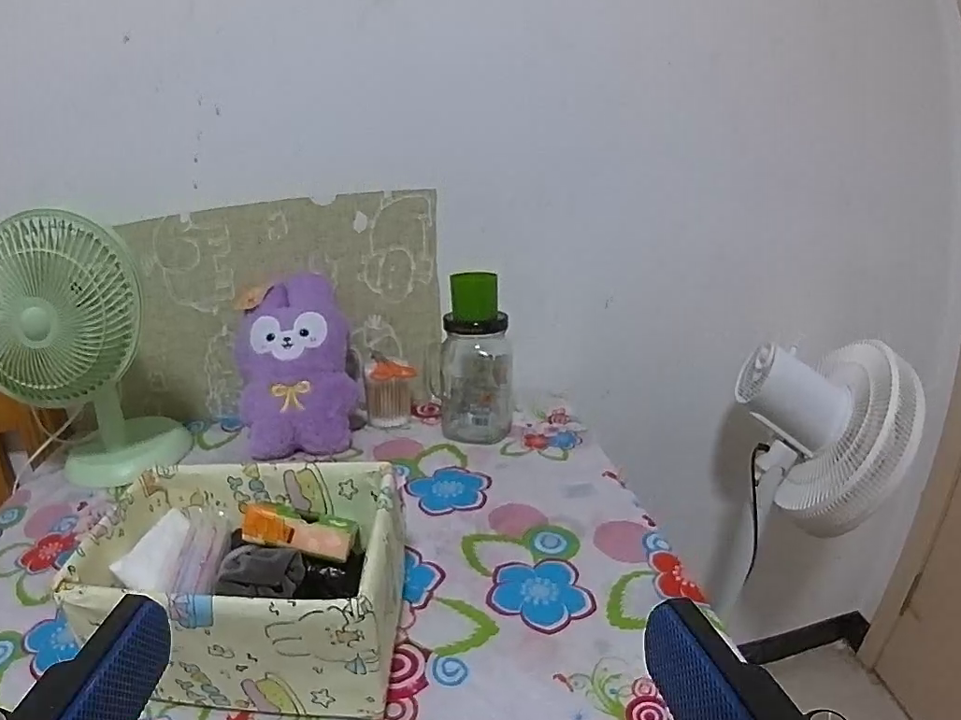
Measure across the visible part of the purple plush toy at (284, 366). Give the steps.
True span ~ 12.6 cm
Edges: (239, 370), (345, 361)
Apparent span = sqrt((345 - 239)**2 + (370 - 361)**2) = 106 px
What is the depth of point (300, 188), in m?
0.658
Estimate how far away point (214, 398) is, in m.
0.763
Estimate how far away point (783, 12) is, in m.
0.544
